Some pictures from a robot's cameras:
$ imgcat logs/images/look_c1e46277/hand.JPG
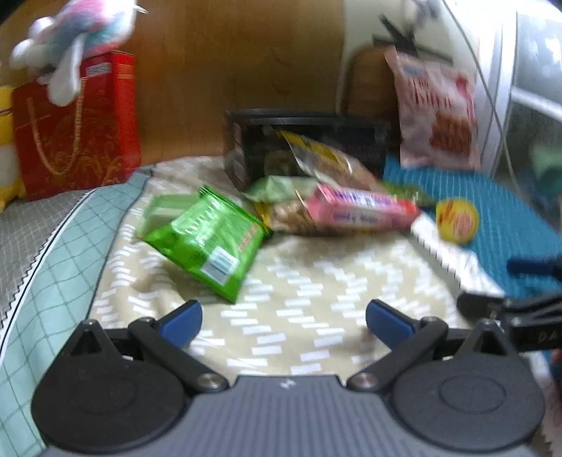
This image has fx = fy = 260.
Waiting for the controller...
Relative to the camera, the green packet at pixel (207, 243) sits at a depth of 166mm.
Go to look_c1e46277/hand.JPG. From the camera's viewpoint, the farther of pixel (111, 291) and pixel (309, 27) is pixel (309, 27).
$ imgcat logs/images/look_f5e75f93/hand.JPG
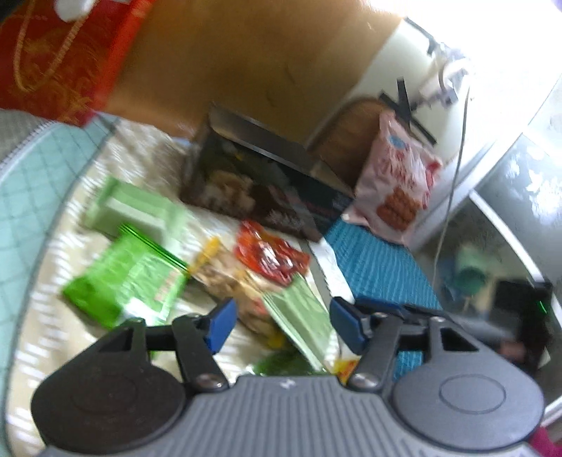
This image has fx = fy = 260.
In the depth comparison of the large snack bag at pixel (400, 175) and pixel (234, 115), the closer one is pixel (234, 115).
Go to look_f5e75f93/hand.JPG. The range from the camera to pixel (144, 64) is 287mm.
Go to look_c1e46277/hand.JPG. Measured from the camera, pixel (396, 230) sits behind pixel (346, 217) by 41mm.
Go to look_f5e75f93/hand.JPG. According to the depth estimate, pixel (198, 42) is 290mm from the camera.
